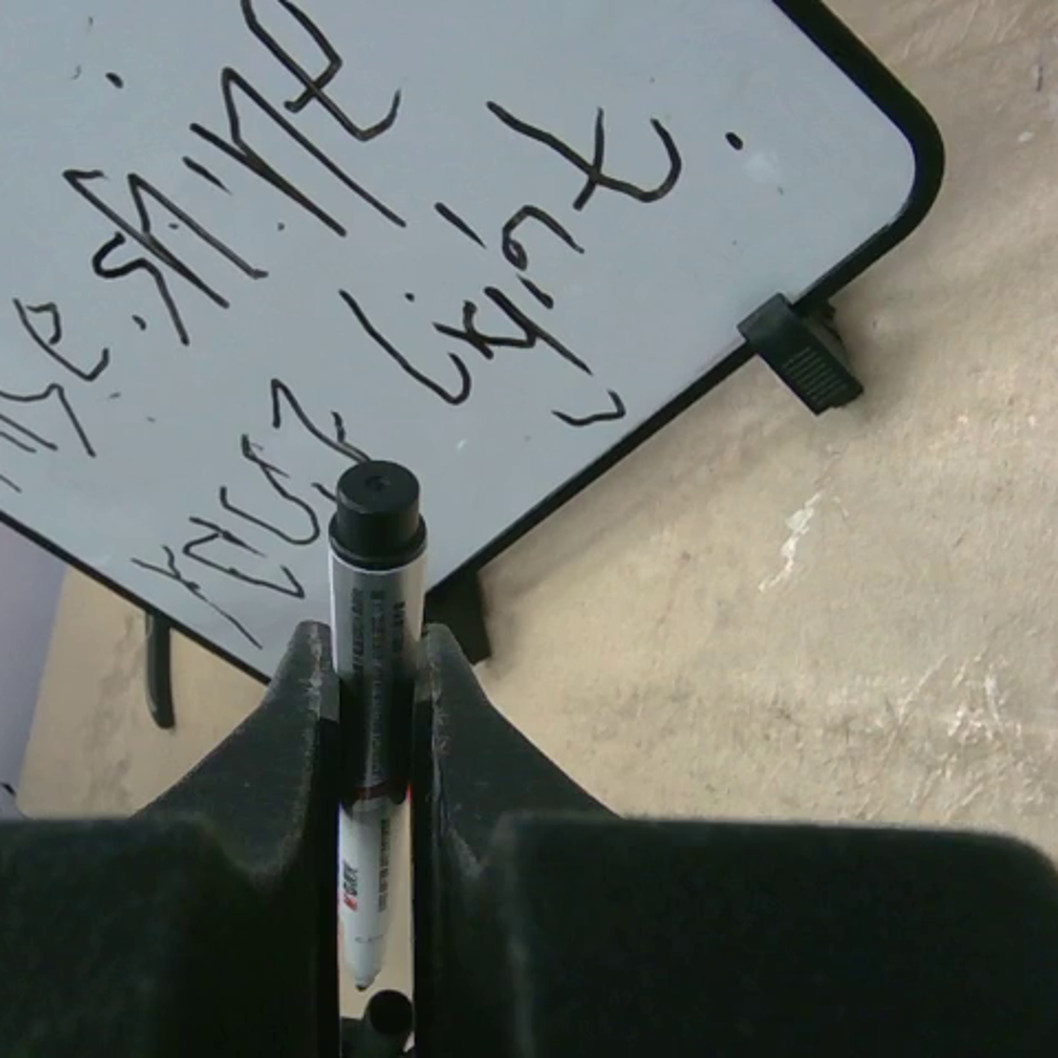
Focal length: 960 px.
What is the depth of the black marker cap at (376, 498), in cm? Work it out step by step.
Real size ≈ 1.1 cm
Edge pixels: (376, 461), (376, 567)
Size in the image = 567 − 461 = 106 px
Distance from the camera = focal length × real size ÷ size in the image = 960 × 1.1 ÷ 106 = 10.0 cm
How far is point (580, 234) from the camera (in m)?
0.237
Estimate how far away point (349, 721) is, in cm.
11.7
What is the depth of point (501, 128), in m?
0.224
